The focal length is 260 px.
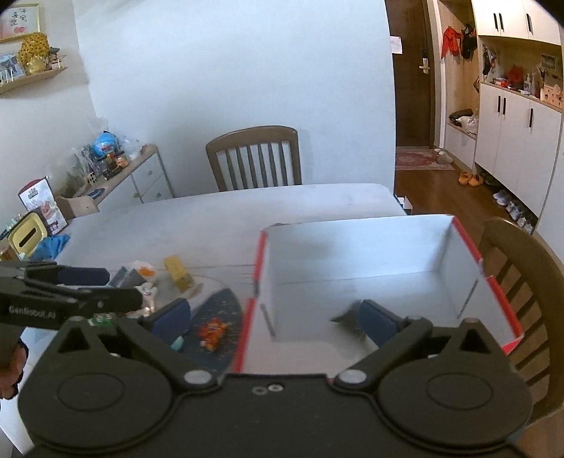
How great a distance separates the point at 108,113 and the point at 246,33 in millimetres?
899

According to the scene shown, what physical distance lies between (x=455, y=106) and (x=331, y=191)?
277.6 centimetres

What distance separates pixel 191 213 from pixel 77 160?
2.918ft

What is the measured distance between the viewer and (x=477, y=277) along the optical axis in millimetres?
249

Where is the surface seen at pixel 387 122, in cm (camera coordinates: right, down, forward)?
(56.7, -61.1, 116.9)

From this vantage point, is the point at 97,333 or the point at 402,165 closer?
the point at 97,333

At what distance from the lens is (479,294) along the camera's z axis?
24.3cm

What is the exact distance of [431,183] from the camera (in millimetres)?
2084

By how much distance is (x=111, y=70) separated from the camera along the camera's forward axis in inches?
39.53

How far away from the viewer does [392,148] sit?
4.103 feet

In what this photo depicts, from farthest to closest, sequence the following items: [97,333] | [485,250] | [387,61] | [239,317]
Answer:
[387,61]
[485,250]
[239,317]
[97,333]

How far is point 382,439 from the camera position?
0.04m

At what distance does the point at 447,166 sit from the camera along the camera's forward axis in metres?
2.29

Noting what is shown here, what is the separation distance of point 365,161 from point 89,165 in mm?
1484

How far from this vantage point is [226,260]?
0.49 m

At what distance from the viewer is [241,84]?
1.10 metres

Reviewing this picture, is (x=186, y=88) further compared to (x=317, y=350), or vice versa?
(x=186, y=88)

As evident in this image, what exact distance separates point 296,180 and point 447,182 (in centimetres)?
171.7

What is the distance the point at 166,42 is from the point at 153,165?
0.68 m

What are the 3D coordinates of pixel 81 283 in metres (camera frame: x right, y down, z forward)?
(-0.202, 0.044, 0.215)

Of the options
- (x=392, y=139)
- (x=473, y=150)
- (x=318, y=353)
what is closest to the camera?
(x=318, y=353)

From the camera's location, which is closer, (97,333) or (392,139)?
(97,333)

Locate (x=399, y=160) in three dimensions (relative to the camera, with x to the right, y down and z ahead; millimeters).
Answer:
(1289, -853, 2459)
